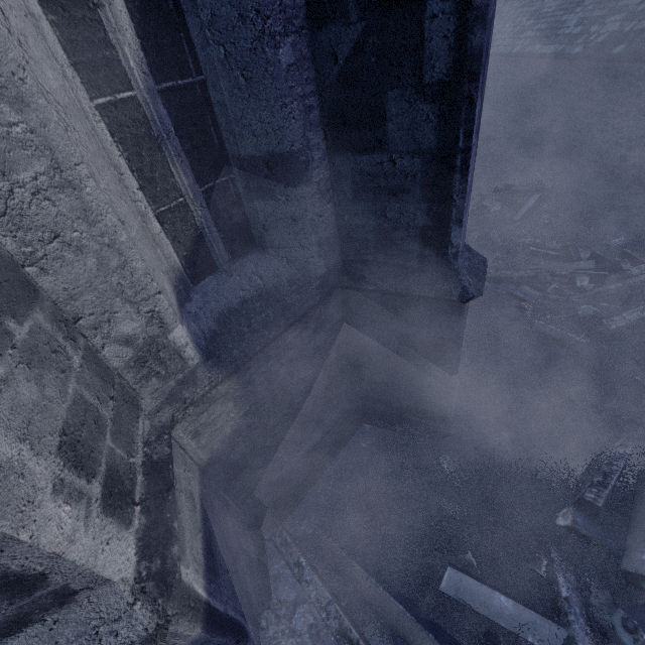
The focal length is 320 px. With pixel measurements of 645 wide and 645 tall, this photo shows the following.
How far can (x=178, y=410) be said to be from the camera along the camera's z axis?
95.1 inches

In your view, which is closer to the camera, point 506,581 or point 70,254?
point 70,254

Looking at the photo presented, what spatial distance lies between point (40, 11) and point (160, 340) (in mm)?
1782

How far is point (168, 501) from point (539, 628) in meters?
3.06

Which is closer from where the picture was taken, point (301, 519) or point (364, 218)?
point (364, 218)

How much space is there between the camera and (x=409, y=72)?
6.96 feet

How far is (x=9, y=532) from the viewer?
102 centimetres

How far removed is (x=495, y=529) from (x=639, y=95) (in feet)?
39.2

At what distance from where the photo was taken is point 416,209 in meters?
2.68

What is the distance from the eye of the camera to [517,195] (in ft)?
28.0

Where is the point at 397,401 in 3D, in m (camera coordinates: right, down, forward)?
(1.00, 1.05, 4.28)

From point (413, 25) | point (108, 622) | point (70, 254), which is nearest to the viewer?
point (108, 622)

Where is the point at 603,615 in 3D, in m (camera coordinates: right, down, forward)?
(2.27, 2.37, 2.61)

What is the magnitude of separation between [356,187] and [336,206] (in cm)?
26

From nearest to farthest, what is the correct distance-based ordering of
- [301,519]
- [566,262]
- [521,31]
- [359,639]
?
1. [359,639]
2. [301,519]
3. [566,262]
4. [521,31]

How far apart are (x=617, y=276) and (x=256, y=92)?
22.3 ft

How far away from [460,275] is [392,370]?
150 cm

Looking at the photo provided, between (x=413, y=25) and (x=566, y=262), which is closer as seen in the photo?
(x=413, y=25)

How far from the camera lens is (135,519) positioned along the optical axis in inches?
66.3

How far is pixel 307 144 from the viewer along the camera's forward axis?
2494mm

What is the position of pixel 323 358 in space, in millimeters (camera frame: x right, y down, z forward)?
(6, 406, 3656)

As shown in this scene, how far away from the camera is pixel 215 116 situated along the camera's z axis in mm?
2361

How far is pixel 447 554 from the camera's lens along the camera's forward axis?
122 inches
